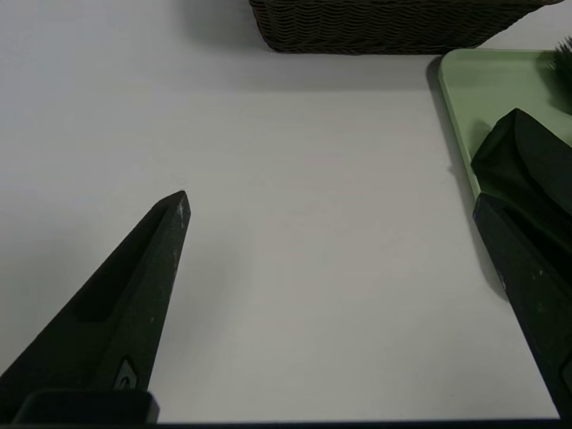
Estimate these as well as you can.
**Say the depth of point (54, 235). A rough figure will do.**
12 inches

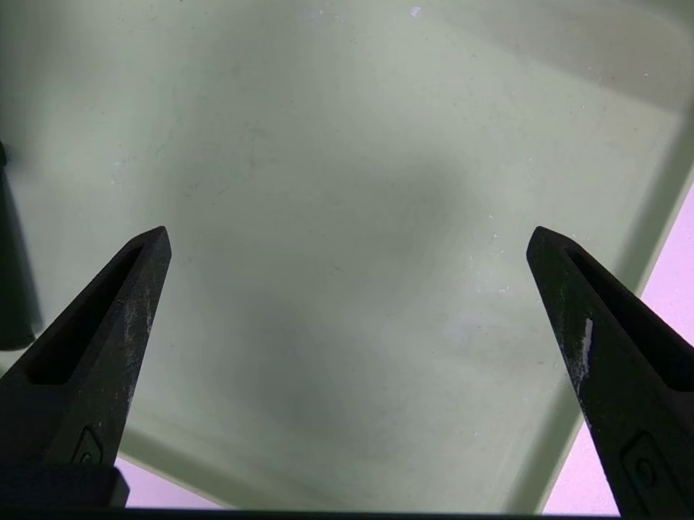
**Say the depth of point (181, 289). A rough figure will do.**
8 inches

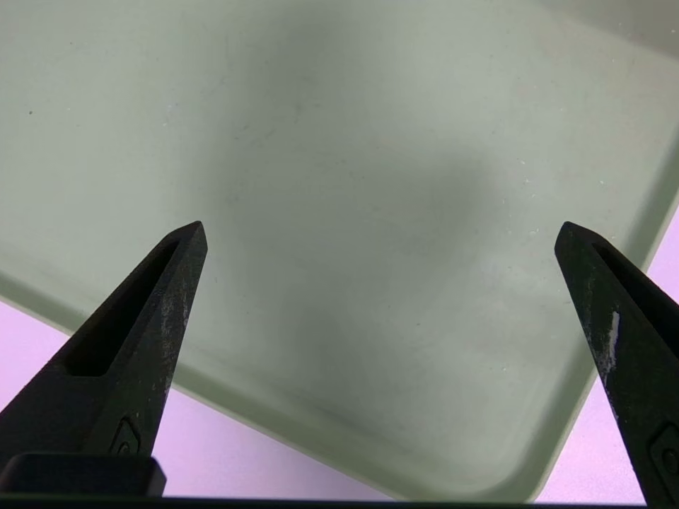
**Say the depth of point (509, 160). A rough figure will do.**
8 inches

